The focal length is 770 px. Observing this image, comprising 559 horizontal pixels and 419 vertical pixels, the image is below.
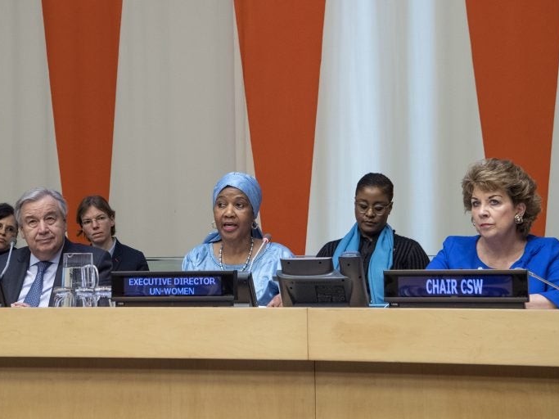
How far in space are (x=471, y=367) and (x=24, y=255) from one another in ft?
5.68

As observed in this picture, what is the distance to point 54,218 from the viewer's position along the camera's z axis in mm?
2748

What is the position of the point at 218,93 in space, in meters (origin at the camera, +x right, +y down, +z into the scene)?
(-0.33, -0.63, 4.21)

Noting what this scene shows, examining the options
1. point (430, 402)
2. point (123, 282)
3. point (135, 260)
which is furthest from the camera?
point (135, 260)

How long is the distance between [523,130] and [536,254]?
1460mm

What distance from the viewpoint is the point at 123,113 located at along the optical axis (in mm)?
4296

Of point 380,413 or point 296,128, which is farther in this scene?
point 296,128

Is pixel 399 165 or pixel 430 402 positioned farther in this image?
pixel 399 165

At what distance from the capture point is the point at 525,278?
5.60 ft

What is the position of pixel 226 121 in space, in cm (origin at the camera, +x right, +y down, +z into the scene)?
(-29, -48, 420)

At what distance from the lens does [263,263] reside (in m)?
2.81

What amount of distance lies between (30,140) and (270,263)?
2.21m

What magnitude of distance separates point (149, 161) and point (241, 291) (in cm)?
236

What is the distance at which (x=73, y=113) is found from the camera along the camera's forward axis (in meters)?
4.34

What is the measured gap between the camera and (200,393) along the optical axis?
1769 millimetres

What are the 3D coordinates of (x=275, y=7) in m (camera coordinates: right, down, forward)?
(-0.02, -1.05, 4.05)

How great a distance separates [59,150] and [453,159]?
84.9 inches

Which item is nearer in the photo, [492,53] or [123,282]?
[123,282]

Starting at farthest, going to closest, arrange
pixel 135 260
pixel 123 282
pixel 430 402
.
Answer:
pixel 135 260 → pixel 123 282 → pixel 430 402

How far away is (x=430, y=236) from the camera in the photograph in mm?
3852

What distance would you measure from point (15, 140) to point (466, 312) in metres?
3.46

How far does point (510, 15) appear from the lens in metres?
3.81

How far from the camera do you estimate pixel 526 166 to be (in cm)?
374
